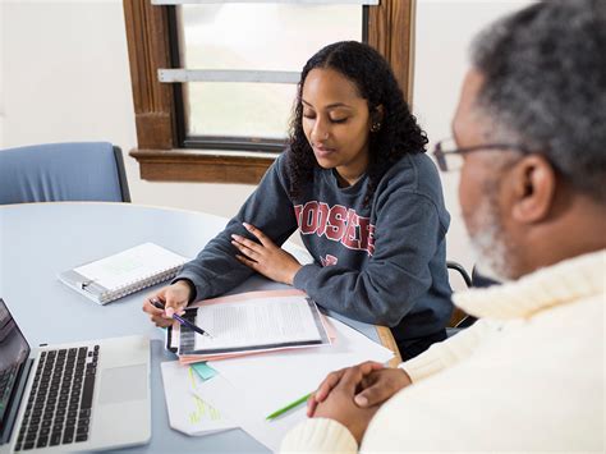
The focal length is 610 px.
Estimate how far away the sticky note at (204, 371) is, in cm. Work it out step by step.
Edge pixels: (195, 363), (211, 378)
Real span parallel to the image plane: about 3.9 cm
Apparent span = sqrt((211 - 195)^2 + (378 - 363)^2) = 22 px
Distance from the camera = focal length * real span / apparent span = 610 * 3.9 / 22 = 108.1 cm
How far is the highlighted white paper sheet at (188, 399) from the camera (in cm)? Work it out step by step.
Edge pixels: (161, 362), (218, 432)
Real span parallel to the image plane: about 14.6 cm
Apparent span = sqrt((218 - 161)^2 + (432 - 362)^2) = 90 px
Distance from the camera = focal length * real span / apparent span = 610 * 14.6 / 90 = 99.0 cm
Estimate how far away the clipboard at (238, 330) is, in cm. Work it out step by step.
Edge pixels: (168, 338), (321, 317)
Real span parallel to the image plane: about 28.9 cm
Apparent span = sqrt((321 - 168)^2 + (338 - 317)^2) = 154 px
Distance from the camera = focal length * real span / apparent span = 610 * 28.9 / 154 = 114.5 cm
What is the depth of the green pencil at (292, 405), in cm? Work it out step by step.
Edge pixels: (266, 419), (311, 395)
Real span parallel to the image plane: about 8.3 cm
Apparent span = sqrt((311 - 266)^2 + (419 - 395)^2) = 51 px
Distance from the camera = focal length * real span / apparent span = 610 * 8.3 / 51 = 99.3 cm
